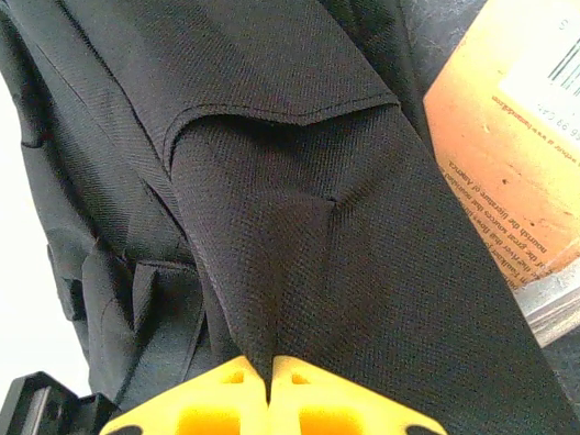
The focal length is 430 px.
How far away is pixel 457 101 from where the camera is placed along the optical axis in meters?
0.178

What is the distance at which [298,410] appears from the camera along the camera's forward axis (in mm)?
69

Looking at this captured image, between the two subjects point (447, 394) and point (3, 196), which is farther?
point (3, 196)

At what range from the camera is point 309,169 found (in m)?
0.125

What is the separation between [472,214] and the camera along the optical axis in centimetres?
18.3

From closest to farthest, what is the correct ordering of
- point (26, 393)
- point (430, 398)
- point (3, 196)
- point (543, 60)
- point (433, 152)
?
point (430, 398) → point (26, 393) → point (543, 60) → point (433, 152) → point (3, 196)

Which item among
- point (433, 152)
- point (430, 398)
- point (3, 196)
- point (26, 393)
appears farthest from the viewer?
point (3, 196)

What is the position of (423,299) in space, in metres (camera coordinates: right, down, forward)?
(0.037, 0.022, 0.119)

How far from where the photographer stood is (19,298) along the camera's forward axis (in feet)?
2.148

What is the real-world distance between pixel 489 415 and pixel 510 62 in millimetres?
122

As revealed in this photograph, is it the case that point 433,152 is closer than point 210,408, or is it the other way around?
point 210,408

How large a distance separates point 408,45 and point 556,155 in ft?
0.282

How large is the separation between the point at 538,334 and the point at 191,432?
0.499ft

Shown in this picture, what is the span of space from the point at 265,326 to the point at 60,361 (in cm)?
75.2

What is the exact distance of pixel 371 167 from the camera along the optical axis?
0.432ft

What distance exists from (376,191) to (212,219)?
0.053m

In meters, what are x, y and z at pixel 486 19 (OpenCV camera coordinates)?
(0.074, -0.075, 0.163)

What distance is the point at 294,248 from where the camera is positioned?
0.347ft

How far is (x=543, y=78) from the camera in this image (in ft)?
0.498

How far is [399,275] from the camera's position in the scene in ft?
0.396

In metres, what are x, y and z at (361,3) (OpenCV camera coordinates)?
(0.035, -0.104, 0.209)

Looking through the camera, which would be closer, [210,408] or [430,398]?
[210,408]
